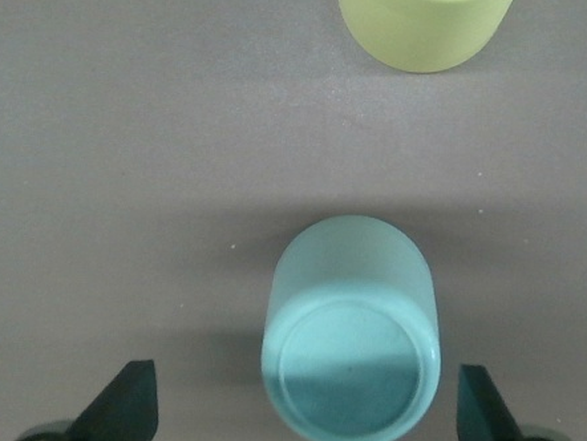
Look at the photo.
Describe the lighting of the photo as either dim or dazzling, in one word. Dim
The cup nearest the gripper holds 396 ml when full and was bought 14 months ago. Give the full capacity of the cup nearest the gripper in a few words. 396 ml
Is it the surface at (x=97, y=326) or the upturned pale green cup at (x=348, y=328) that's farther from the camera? That's the surface at (x=97, y=326).
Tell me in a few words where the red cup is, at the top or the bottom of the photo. No red cup; the top one is yellow-green
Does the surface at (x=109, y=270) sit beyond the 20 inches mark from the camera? no
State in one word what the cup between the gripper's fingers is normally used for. Drinking
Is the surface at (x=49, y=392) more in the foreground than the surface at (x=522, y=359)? no
